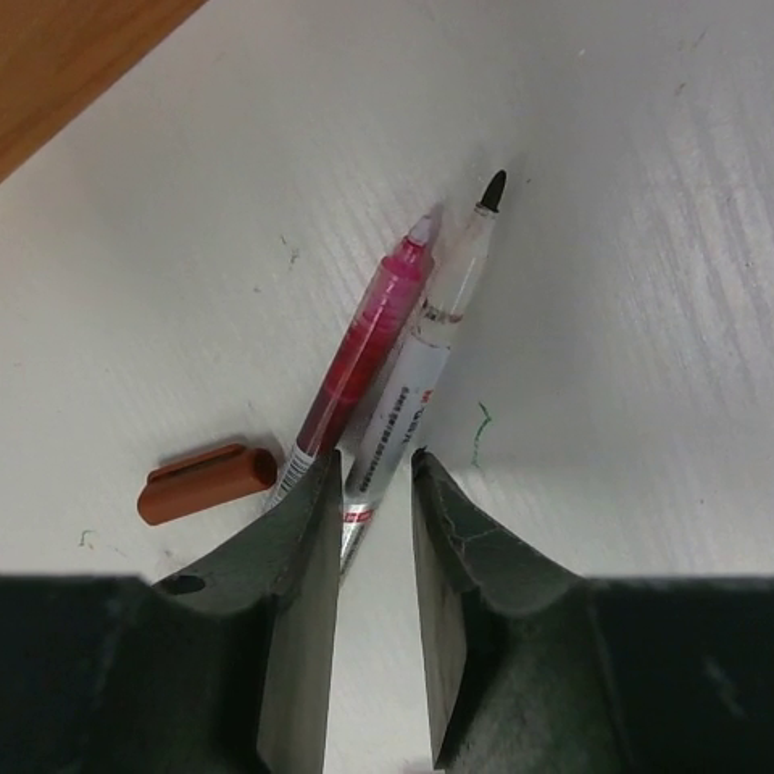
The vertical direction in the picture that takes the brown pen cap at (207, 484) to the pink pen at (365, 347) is up.
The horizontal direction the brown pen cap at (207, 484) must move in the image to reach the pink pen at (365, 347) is right.
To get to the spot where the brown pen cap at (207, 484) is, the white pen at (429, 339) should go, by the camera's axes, 56 millimetres left, 36 millimetres down and 29 millimetres forward.
